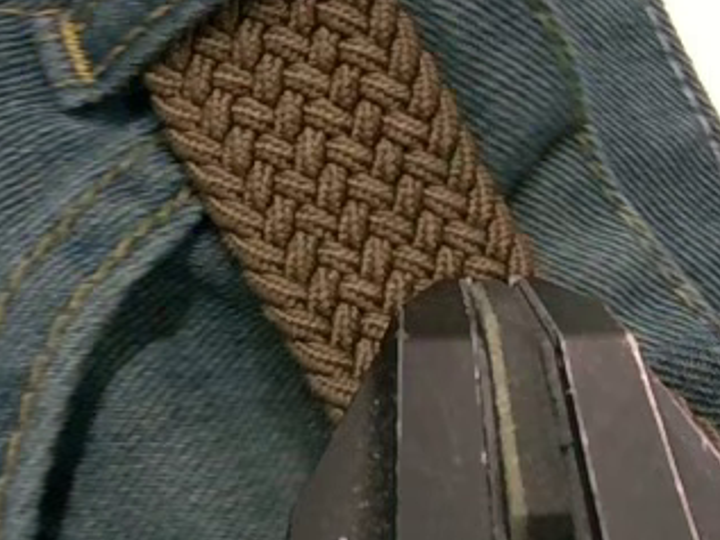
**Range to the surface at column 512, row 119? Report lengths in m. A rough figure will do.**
About 0.10 m from the camera.

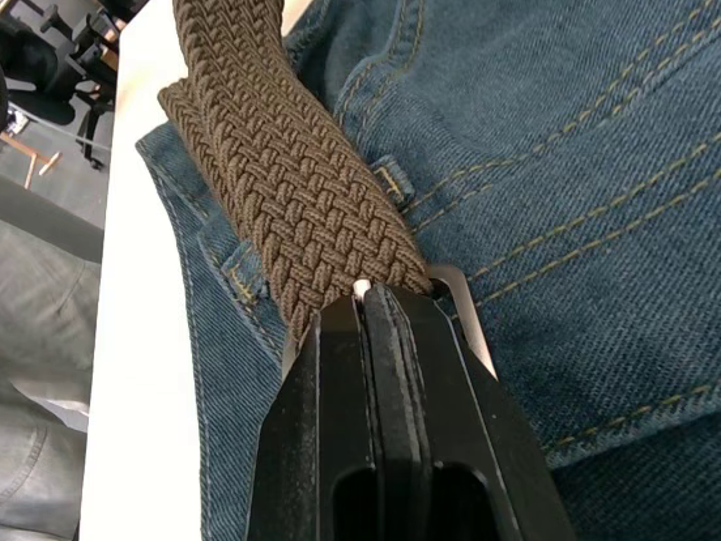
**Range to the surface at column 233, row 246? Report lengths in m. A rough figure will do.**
About 0.17 m from the camera.

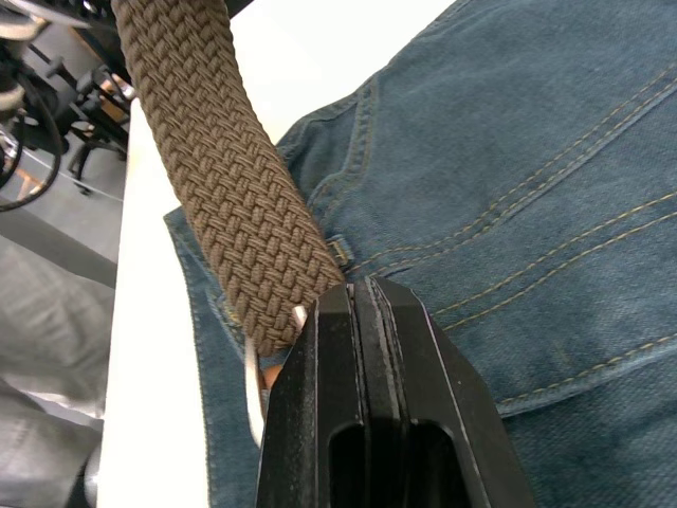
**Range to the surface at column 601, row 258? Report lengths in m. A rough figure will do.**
About 0.10 m from the camera.

